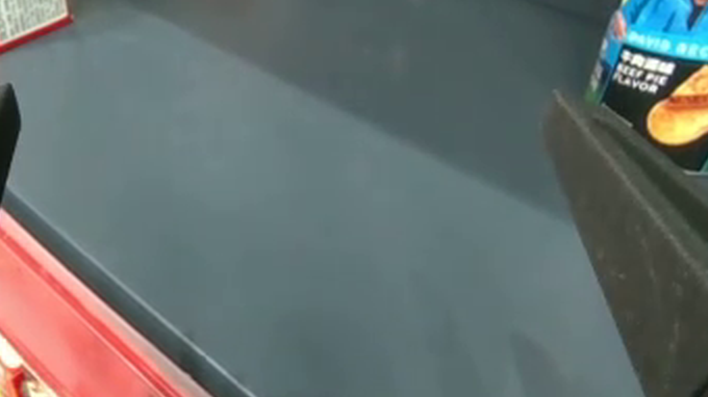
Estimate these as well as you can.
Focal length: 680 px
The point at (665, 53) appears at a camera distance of 222 millimetres.
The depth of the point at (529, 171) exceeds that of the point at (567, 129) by 117 millimetres.
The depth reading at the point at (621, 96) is 236 millimetres.
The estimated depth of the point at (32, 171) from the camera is 212 millimetres.
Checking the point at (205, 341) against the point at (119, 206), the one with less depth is the point at (205, 341).
